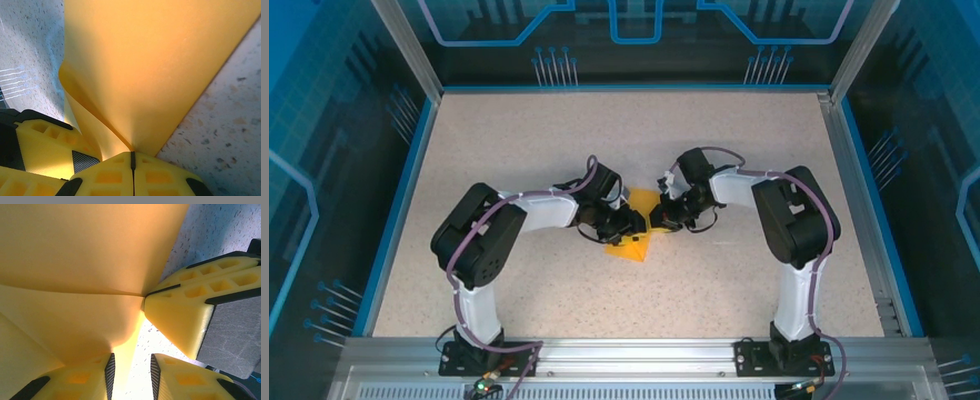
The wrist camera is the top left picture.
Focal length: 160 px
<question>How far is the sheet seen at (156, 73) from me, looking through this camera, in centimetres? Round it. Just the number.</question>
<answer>7</answer>
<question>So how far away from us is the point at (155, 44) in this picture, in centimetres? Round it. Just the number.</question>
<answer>6</answer>
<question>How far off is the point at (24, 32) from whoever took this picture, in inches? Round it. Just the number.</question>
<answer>7</answer>
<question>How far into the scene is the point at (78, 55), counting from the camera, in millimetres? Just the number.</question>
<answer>106</answer>
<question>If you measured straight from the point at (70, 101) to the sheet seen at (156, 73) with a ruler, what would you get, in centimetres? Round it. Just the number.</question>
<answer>8</answer>
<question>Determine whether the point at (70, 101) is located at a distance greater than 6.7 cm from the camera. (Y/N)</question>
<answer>Y</answer>
